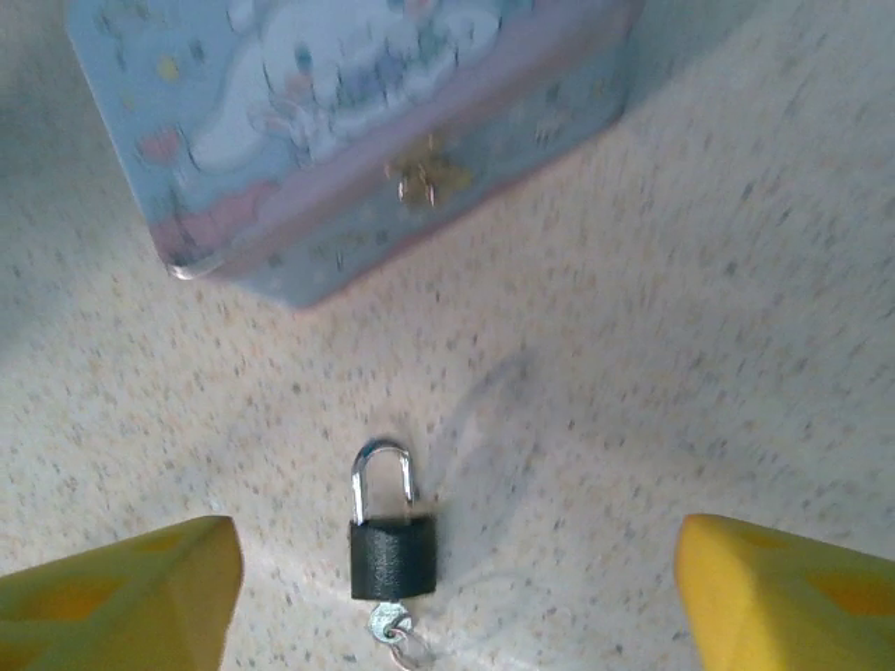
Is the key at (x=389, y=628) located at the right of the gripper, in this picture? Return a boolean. false
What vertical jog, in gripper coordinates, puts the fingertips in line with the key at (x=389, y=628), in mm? Move 124mm down.
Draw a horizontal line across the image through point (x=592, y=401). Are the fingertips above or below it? In the image, the fingertips are below point (x=592, y=401).
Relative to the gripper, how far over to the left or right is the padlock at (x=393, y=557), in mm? Best guess: 23mm to the left.
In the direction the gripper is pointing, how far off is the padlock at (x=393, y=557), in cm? 7.9cm more.
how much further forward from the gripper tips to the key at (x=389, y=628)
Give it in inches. 2.9in along the approach axis.
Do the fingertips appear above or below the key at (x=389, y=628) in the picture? The fingertips appear above the key at (x=389, y=628) in the picture.
